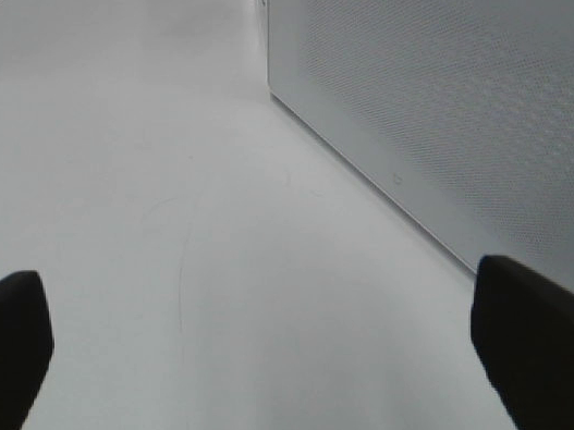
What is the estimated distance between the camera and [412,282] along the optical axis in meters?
0.411

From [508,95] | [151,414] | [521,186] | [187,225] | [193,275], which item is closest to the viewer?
[508,95]

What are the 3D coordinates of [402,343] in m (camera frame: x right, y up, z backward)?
(0.079, -0.088, -0.382)

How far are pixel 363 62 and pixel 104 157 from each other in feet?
0.822

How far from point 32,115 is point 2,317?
0.479 meters

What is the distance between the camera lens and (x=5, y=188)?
0.464m

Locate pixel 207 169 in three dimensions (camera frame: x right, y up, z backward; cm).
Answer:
(-7.2, 4.1, -47.9)

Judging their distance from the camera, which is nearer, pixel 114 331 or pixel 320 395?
pixel 320 395

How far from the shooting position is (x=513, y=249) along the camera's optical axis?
35.8cm

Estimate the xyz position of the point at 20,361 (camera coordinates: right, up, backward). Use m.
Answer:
(-0.053, -0.029, -0.107)

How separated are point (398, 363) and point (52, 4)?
1.887 ft

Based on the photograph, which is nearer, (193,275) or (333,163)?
(193,275)

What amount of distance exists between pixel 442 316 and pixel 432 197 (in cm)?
8.5

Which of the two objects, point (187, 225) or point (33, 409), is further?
point (187, 225)

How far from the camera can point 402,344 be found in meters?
0.382

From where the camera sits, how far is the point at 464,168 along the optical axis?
359 millimetres

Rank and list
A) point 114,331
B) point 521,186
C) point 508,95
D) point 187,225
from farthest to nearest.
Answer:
1. point 187,225
2. point 114,331
3. point 521,186
4. point 508,95

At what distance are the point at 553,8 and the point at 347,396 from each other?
0.254 meters

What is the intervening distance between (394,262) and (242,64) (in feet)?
0.921

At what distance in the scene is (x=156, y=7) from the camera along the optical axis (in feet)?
2.094

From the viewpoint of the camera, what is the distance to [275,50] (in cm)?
49.0

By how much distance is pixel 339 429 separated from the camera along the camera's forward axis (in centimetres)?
34.7

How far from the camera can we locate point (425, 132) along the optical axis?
1.225ft
